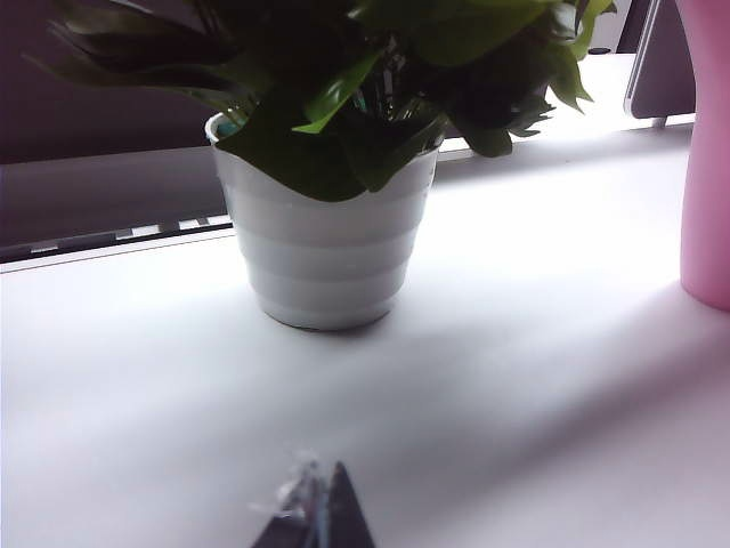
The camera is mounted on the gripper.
closest to cam between the spot at pixel (283,231) and the spot at pixel (548,518)?
Answer:
the spot at pixel (548,518)
Can you tell how far the spot at pixel (368,373) is from the camera? Measure in centimeters.
Answer:
34.1 cm
Give me the range from the camera to the spot at pixel (64,227). Measure in centimeters.
Answer:
52.9 cm
Next: the spot at pixel (437,359) or the spot at pixel (520,105), which is closer to the camera?
Answer:
the spot at pixel (520,105)
